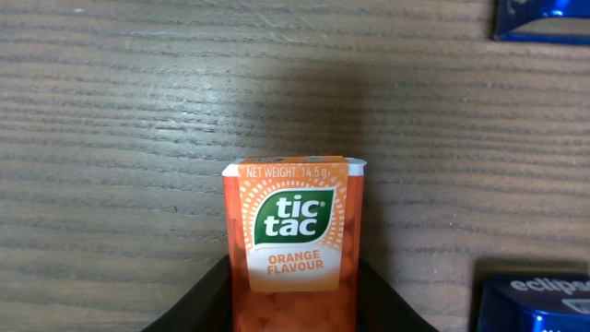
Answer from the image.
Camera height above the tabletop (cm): 9
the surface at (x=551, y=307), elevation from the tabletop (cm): 2
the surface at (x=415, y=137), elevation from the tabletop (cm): 0
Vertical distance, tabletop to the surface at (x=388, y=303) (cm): 4
